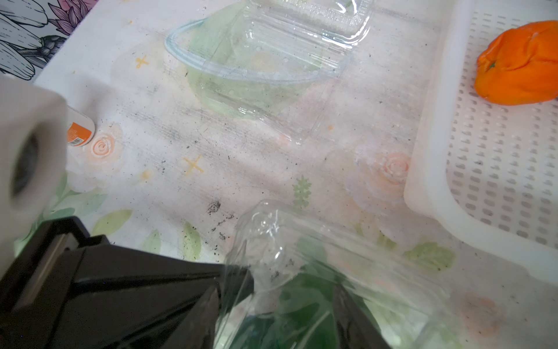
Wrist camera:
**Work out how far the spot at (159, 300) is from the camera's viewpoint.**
8.9 centimeters

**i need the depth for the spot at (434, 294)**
19.0 centimeters

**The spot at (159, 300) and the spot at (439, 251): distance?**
24.7 centimeters

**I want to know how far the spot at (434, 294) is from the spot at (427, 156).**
15.1 centimeters

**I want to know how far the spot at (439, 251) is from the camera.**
19.8 centimeters

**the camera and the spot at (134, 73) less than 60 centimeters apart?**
yes

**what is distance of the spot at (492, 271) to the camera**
19.0 centimeters

